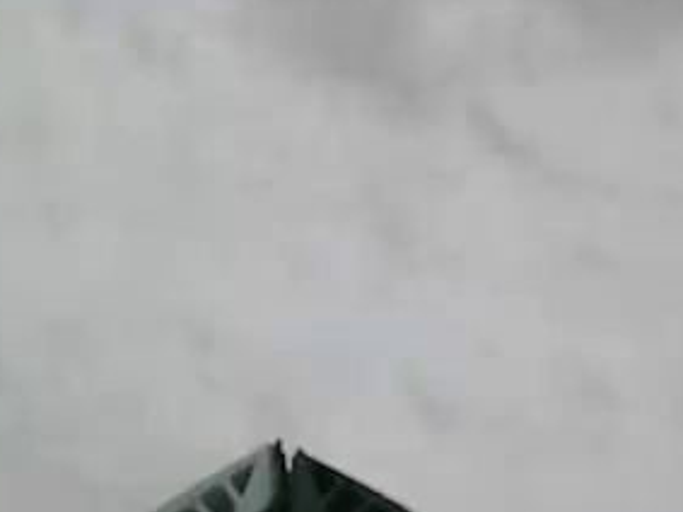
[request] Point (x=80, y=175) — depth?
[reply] ~17.8 centimetres
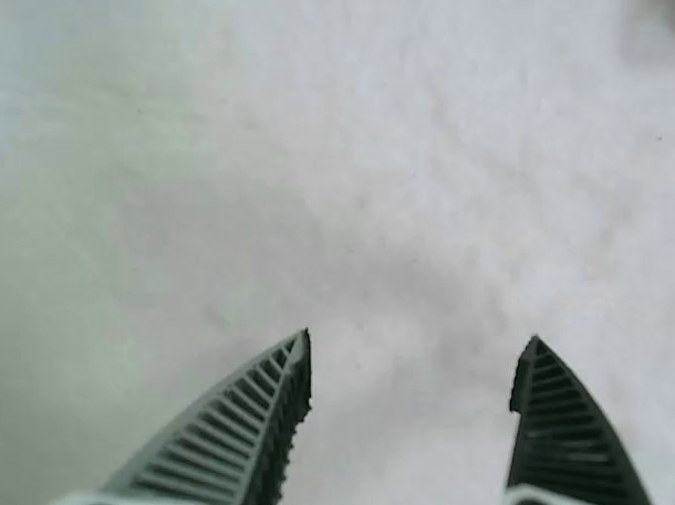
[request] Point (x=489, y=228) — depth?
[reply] ~12.7 centimetres
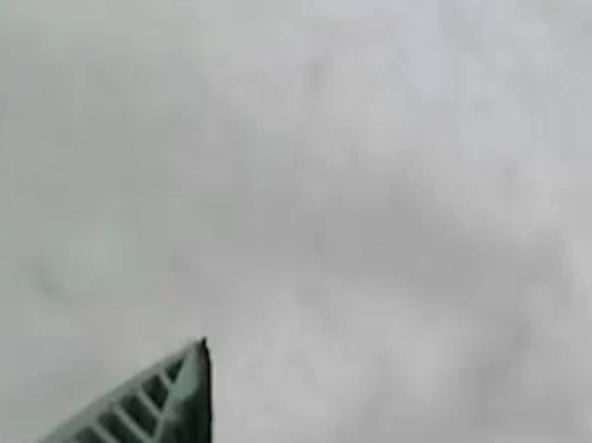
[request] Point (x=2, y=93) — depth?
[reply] ~13.2 centimetres
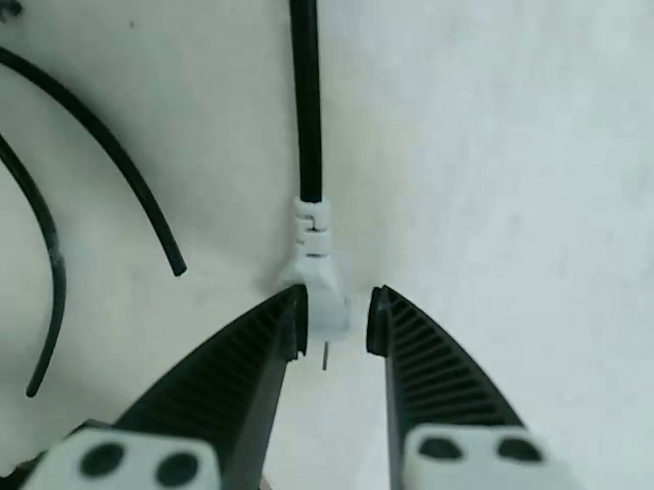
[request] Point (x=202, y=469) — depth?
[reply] ~7.0 centimetres
